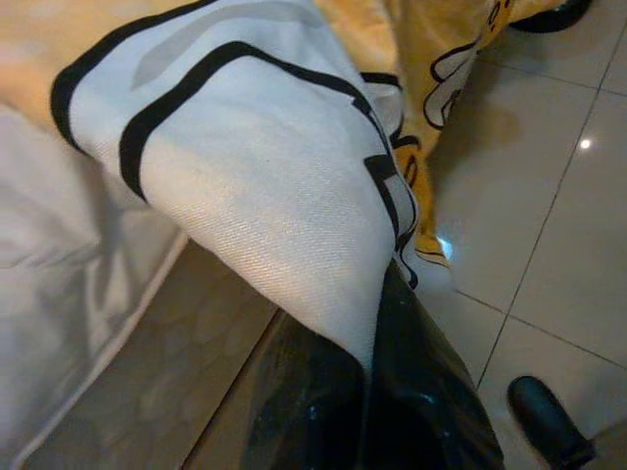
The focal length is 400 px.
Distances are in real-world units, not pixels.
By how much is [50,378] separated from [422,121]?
1.445ft

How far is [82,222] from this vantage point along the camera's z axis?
0.638 ft

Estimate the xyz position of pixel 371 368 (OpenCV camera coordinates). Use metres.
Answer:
(0.008, 0.020, 0.060)

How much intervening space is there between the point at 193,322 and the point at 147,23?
0.193m

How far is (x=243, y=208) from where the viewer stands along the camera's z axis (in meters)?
0.064

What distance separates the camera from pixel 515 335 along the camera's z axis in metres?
0.636

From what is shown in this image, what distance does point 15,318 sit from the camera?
7.56 inches

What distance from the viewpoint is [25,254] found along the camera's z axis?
0.184 m

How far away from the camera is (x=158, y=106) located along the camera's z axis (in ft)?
0.290

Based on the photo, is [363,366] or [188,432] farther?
[188,432]

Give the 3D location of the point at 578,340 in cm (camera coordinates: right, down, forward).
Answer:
(40.8, 16.1, 61.8)

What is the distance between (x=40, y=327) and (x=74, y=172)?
0.079 metres

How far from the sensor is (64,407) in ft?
0.760

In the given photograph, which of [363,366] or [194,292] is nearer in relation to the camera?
[363,366]

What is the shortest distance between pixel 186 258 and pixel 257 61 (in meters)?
0.157

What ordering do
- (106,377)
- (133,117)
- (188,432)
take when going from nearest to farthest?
(133,117) → (106,377) → (188,432)

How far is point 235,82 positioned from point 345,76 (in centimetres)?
3.5

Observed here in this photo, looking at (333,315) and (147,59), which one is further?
(147,59)

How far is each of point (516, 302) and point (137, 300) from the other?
61.5 centimetres

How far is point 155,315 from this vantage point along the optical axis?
23.5 centimetres

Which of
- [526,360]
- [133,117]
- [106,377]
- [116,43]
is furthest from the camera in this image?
[526,360]

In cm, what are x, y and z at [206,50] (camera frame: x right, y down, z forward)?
(-2.9, -4.9, 10.5)

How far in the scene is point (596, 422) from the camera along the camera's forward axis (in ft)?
1.896
